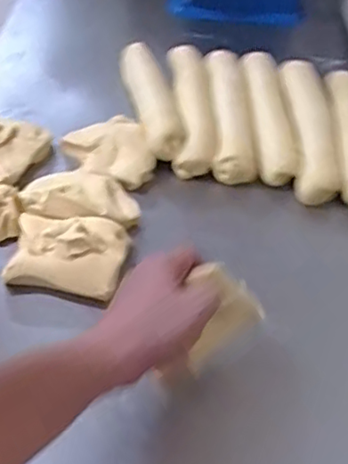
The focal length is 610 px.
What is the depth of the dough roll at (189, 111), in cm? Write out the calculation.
Edges: (189, 45), (195, 176)
Physical span ≈ 19.2 cm
Span in pixels = √((195 − 189)² + (176 − 45)²) = 131 px
Distance = focal length × physical span ÷ span in pixels = 610 × 19.2 ÷ 131 = 89.4 cm
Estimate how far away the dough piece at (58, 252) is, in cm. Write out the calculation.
Edges: (17, 243), (124, 262)
Physical span ≈ 12.1 cm
Span in pixels = √((124 − 17)² + (262 − 243)²) = 109 px
Distance = focal length × physical span ÷ span in pixels = 610 × 12.1 ÷ 109 = 67.7 cm
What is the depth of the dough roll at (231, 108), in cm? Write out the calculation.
Edges: (227, 50), (236, 184)
Physical span ≈ 19.6 cm
Span in pixels = √((236 − 227)² + (184 − 50)²) = 134 px
Distance = focal length × physical span ÷ span in pixels = 610 × 19.6 ÷ 134 = 89.2 cm
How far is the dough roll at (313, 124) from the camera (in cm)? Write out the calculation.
Edges: (301, 61), (320, 204)
Physical span ≈ 20.9 cm
Span in pixels = √((320 − 301)² + (204 − 61)²) = 144 px
Distance = focal length × physical span ÷ span in pixels = 610 × 20.9 ÷ 144 = 88.5 cm
